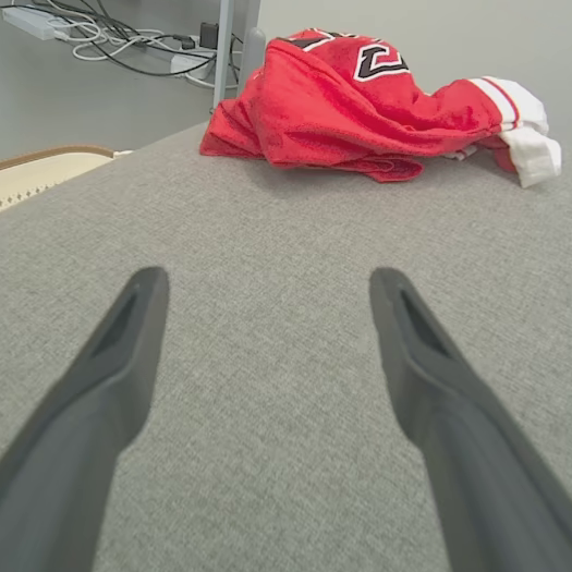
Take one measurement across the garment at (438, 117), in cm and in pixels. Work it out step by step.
Physical size: about 19.9 cm
Edge pixels: (242, 90), (547, 133)
Size in pixels = sqrt((547 - 242)^2 + (133 - 90)^2) = 308 px
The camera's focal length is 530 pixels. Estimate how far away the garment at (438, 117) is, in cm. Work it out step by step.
Distance from the camera = focal length * physical size / size in pixels = 530 * 19.9 / 308 = 34.2 cm
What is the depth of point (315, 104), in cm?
31.6
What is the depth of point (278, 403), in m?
0.204
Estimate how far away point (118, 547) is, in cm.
16.3
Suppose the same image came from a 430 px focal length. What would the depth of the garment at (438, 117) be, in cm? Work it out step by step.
Distance from the camera = focal length * physical size / size in pixels = 430 * 19.9 / 308 = 27.8 cm
